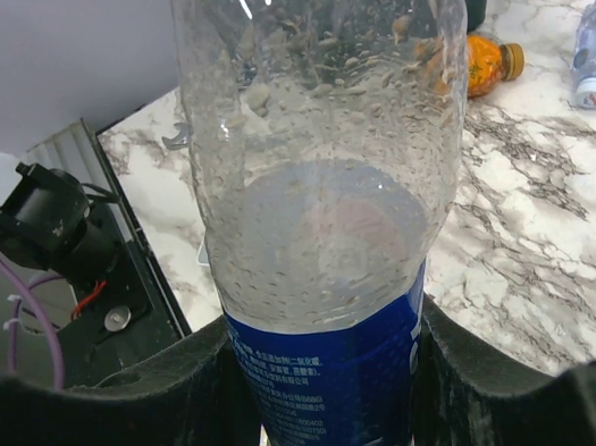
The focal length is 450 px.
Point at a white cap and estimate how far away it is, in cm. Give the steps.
Position in the image: (592, 90)
Endpoints: (592, 77), (592, 108)
Span in the image = 108 − 77 = 31 px
Actual span ≈ 3.3 cm
Depth = focal length × actual span / span in the image = 450 × 3.3 / 31 = 47.9 cm
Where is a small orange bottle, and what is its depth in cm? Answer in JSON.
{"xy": [494, 64], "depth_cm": 50.8}
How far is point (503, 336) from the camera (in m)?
0.389
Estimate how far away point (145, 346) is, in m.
0.454
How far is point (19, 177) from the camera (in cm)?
39.5
